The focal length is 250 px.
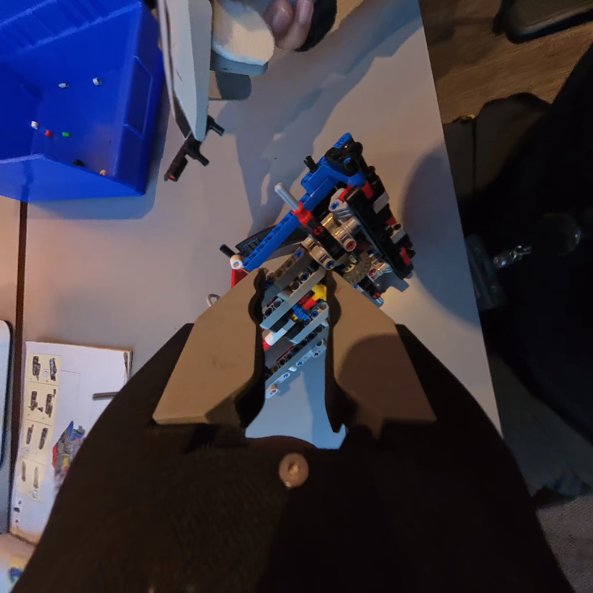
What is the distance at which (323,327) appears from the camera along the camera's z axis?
0.176 metres

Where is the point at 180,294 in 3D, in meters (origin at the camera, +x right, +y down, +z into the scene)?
(-0.132, -0.002, 0.283)

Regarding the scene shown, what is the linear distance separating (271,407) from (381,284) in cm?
15.3

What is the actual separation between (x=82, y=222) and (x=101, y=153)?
0.330ft

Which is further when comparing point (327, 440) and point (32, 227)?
point (32, 227)

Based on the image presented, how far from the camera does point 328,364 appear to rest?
3.08 inches

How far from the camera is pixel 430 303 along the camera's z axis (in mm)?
200

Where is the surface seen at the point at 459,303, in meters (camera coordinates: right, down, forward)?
(0.127, 0.006, 0.194)

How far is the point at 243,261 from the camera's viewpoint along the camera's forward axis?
160mm

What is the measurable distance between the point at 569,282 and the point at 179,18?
0.293m

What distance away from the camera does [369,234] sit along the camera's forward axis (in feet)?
0.469

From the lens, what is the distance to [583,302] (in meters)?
0.172

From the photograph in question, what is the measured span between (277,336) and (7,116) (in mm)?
557

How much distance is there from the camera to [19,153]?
0.390 meters

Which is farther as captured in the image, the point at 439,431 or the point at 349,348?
the point at 349,348

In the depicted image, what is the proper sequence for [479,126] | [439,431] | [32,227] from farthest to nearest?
[32,227], [479,126], [439,431]

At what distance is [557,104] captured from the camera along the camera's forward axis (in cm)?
19.4
